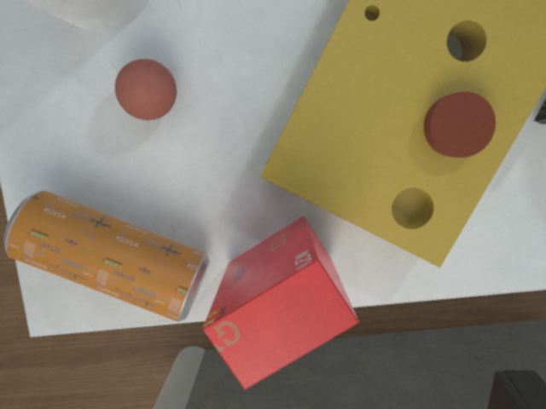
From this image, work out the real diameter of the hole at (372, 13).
0.4 inches.
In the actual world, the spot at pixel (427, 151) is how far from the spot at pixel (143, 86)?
7.6 inches.
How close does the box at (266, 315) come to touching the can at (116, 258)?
0.5 inches.
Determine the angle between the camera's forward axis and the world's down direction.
9°.
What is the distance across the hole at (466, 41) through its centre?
1.0 inches.
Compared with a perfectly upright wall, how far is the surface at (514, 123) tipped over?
90°.
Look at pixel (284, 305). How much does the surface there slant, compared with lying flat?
0°.
